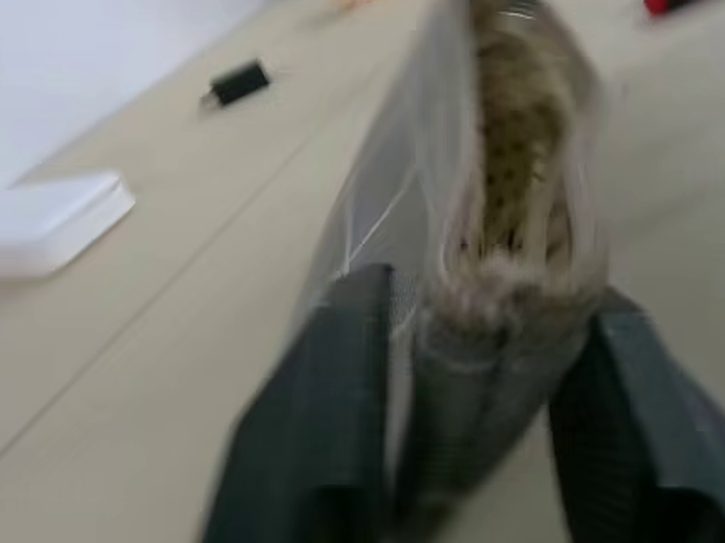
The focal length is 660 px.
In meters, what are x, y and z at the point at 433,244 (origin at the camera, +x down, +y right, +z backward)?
(-0.003, 0.007, -0.063)

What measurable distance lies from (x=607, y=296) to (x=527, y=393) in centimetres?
1.5

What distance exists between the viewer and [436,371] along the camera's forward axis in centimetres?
6.6

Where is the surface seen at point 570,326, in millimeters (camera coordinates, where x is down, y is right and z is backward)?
(6, 21, -65)

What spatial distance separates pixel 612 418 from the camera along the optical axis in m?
0.06

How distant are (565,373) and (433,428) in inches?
0.62

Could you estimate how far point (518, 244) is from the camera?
7.0 cm

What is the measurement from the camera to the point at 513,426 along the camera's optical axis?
0.07 meters

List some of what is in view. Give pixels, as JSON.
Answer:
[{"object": "pouch", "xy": [508, 127]}]

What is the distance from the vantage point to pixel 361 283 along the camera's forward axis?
0.08 m

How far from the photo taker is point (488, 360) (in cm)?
6.4

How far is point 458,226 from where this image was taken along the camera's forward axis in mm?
66

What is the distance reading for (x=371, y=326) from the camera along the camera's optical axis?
0.07m
